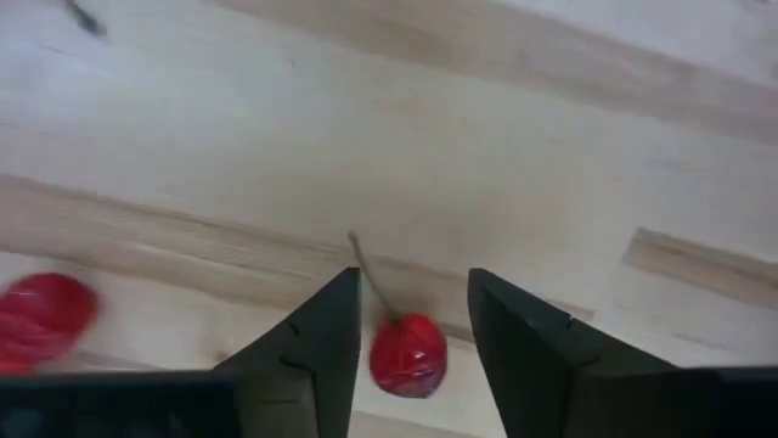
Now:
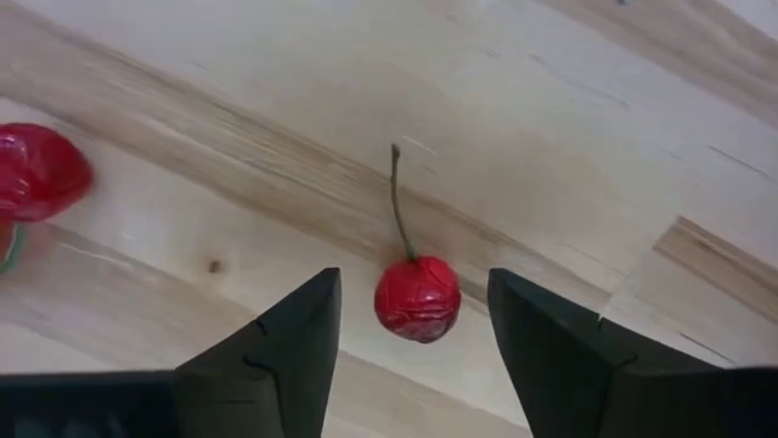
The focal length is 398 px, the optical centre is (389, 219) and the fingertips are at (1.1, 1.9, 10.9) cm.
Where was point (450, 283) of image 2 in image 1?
[434, 337]
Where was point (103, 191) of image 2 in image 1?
[110, 314]
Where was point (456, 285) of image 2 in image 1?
[441, 337]
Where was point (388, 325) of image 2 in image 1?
[386, 388]
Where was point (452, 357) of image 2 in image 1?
[453, 401]
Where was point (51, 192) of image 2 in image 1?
[67, 327]
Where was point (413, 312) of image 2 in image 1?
[406, 372]
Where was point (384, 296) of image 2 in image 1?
[378, 362]
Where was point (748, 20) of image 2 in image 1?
[646, 47]
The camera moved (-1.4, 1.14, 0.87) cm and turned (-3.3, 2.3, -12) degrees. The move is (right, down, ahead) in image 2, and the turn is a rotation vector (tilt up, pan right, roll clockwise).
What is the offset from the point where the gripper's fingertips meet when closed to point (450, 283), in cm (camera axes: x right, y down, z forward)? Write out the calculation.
Same point in image 1: (434, 337)
Lens distortion: small
Corrected for the turn = (434, 337) rotated by (3.3, -2.3, 12) degrees = (395, 317)
Disparity in x = 395 − 450 = -55 px
Pixels from centre = 395 − 389 = 6 px
Depth = (focal length × move right − pixels from centre × move ahead) / disparity = (398 × (-1.4) − 6 × 0.87) / (-55) = (-557.2 − 5.22) / (-55) = -562.42 / (-55) = 10.2 cm
Right of the camera = (x − centre x) × depth / focal length = (450 − 389) × 10.2 / 398 = 1.6 cm
Down from the camera = (y − centre y) × depth / focal length = (283 − 219) × 10.2 / 398 = 1.6 cm
From the fingertips = (right, down, depth) − fingertips = (1.6, 1.6, 10.2) − (1.1, 1.9, 10.9) = (0.5, -0.3, -0.7) cm
Is that point where the fingertips would close? yes
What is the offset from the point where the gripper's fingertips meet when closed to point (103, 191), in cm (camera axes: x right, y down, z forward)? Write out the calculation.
Same point in image 1: (110, 314)
Lens distortion: small
Corrected for the turn = (110, 314) rotated by (3.3, -2.3, 12) degrees = (76, 230)
Disparity in y = 230 − 191 = 39 px
Pixels from centre = 230 − 219 = 11 px
Depth = (focal length × move down − pixels from centre × move ahead) / disparity = (398 × 1.14 − 11 × 0.87) / 39 = (453.72 − 9.57) / 39 = 444.15 / 39 = 11.4 cm
Right of the camera = (x − centre x) × depth / focal length = (103 − 389) × 11.4 / 398 = -8.2 cm
Down from the camera = (y − centre y) × depth / focal length = (191 − 219) × 11.4 / 398 = -0.8 cm
From the fingertips = (right, down, depth) − fingertips = (-8.2, -0.8, 11.4) − (1.1, 1.9, 10.9) = (-9.3, -2.7, 0.5) cm
Is that point where the fingertips would close? no
